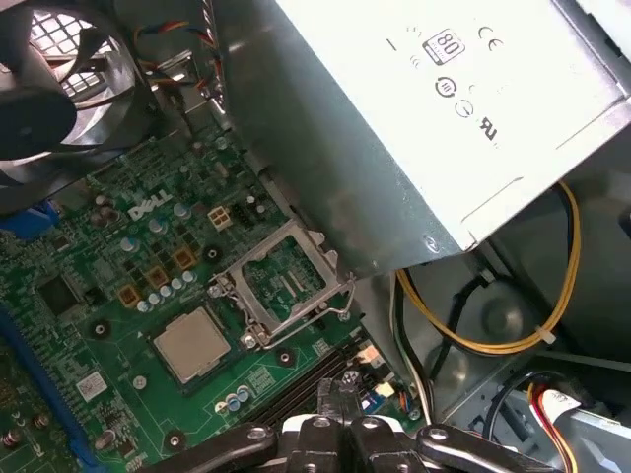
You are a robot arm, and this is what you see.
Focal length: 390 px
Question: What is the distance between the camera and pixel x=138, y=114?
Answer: About 17.7 centimeters

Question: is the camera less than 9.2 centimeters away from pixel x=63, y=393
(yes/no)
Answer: No

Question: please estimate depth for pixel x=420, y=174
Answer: About 10.8 centimeters

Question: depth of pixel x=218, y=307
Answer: About 22.9 centimeters

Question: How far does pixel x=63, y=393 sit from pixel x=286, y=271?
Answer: About 14.0 centimeters

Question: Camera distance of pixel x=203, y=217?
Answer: About 23.9 centimeters

